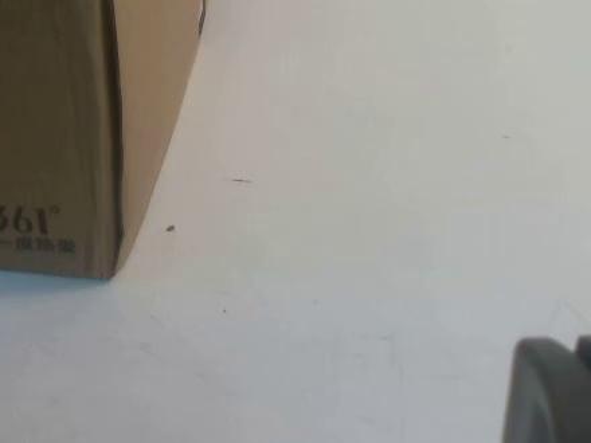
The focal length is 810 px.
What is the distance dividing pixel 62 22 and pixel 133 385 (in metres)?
0.119

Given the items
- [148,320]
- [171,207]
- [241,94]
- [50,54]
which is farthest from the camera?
[241,94]

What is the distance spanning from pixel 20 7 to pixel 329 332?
0.499ft

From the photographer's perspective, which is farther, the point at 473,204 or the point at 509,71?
the point at 509,71

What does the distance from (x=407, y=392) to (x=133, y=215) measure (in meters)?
0.122

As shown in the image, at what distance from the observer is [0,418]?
253mm

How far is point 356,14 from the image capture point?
514 mm

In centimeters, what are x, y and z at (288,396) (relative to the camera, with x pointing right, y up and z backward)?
(-0.2, -5.9, -27.1)

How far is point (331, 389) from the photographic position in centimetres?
27.6

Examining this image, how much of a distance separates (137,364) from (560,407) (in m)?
0.201

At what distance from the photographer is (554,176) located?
1.288 feet

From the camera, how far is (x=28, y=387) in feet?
0.864

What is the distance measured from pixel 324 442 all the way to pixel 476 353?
0.234 feet

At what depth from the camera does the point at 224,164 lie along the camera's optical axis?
0.373 m

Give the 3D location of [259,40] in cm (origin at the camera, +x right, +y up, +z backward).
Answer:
(-2.1, 10.5, -47.4)

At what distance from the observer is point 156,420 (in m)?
0.258

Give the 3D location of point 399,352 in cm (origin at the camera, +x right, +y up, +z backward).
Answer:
(3.8, -4.7, -29.3)

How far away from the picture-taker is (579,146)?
0.415m

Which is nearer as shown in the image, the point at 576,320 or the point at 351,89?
the point at 576,320

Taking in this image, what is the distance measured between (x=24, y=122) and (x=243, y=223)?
110 mm

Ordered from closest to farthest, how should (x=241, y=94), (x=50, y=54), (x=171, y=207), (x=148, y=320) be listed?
(x=50, y=54) → (x=148, y=320) → (x=171, y=207) → (x=241, y=94)

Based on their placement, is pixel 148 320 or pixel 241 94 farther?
pixel 241 94

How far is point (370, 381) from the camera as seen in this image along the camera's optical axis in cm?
28.1
